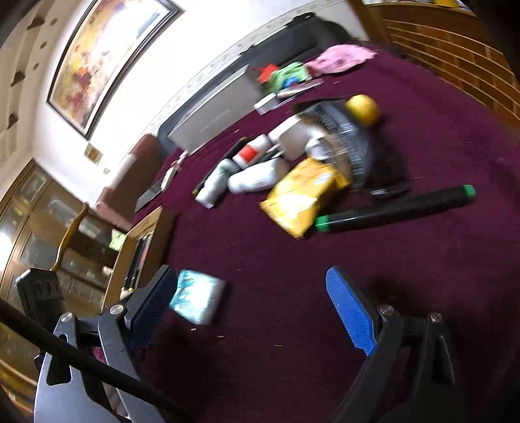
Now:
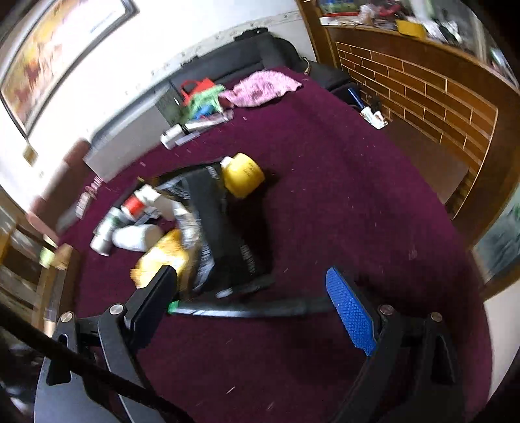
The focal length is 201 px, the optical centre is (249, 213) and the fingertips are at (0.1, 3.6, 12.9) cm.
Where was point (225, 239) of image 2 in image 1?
[375, 147]
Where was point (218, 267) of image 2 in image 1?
[372, 169]
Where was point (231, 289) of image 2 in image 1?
[384, 189]
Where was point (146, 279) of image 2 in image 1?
[282, 204]
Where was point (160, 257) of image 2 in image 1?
[295, 184]
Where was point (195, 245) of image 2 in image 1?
[342, 157]
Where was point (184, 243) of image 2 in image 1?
[325, 161]
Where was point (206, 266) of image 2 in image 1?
[363, 168]
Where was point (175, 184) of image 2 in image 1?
[314, 109]
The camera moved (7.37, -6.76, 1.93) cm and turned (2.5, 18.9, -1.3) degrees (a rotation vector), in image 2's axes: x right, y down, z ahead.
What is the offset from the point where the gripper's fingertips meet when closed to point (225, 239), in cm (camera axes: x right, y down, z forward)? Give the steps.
In image 1: (375, 147)
Lens distortion: too large to triangulate
Estimated depth ≈ 14.7 cm
Right of the camera = (x - centre x) * depth / focal length = (225 - 249) * 14.7 / 201 = -1.8 cm
Down from the camera = (y - centre y) * depth / focal length = (239 - 213) * 14.7 / 201 = 1.9 cm
From the fingertips = (right, down, depth) - fingertips = (-1.8, 1.9, 14.7) - (0.1, 3.6, 12.9) = (-1.9, -1.7, 1.8) cm
If I closed now, would that point be between the fingertips? no
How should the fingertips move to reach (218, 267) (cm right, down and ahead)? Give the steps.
In image 1: (372, 169)
Lens distortion: too large to triangulate
Estimated depth ≈ 14.2 cm
Right of the camera ≈ -2.3 cm
Down from the camera ≈ 4.0 cm
From the fingertips = (right, down, depth) - fingertips = (-2.3, 4.0, 14.2) - (0.1, 3.6, 12.9) = (-2.4, 0.4, 1.3) cm
If I closed now, would that point be between the fingertips? maybe
